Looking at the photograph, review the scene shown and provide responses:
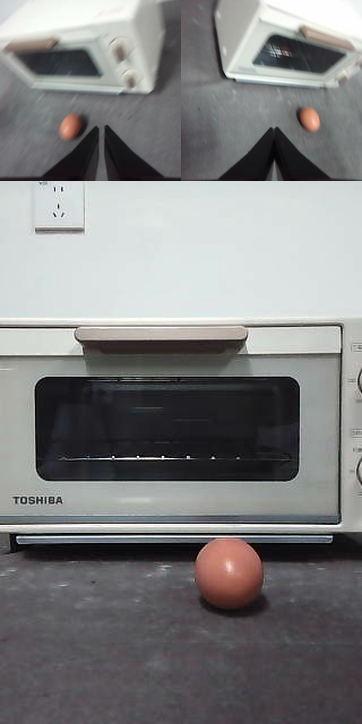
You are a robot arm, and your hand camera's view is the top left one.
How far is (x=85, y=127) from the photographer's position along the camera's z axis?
15.52 inches

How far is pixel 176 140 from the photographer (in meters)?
0.297

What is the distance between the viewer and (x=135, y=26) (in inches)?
9.33

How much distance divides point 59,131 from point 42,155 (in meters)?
0.062

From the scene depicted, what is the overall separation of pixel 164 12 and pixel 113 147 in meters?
0.601

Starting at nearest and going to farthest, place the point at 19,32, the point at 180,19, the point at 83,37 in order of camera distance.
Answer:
1. the point at 83,37
2. the point at 19,32
3. the point at 180,19

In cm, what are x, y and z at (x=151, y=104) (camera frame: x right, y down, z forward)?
(13.1, 3.1, 36.3)

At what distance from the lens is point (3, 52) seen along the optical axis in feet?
1.402

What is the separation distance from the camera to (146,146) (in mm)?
312

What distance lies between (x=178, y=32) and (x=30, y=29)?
1.278ft

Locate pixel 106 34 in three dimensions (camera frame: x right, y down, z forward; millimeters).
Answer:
(25, -89, 267)

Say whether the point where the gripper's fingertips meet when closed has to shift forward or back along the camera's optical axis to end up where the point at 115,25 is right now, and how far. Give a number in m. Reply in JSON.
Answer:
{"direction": "forward", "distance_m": 0.125}

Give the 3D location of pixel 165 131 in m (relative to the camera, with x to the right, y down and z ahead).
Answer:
(0.141, 0.078, 0.315)

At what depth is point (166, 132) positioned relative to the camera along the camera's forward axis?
313 mm

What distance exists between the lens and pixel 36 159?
1.285 feet

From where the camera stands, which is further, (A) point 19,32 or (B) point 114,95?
(B) point 114,95

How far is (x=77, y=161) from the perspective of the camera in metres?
0.076

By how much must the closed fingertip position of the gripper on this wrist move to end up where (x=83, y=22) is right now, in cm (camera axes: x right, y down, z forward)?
(-2.0, -13.7, 15.0)

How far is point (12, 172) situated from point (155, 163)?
0.313 meters

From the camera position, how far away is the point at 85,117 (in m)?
0.412

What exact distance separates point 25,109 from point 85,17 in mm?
347

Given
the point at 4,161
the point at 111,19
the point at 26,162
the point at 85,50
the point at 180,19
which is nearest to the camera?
the point at 111,19

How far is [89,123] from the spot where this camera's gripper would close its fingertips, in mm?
277

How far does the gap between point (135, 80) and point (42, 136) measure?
0.264 m

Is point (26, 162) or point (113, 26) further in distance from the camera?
point (26, 162)

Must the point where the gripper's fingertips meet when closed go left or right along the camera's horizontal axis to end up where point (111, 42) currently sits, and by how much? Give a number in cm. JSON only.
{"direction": "right", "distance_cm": 2.5}

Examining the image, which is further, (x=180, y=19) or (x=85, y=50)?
(x=180, y=19)
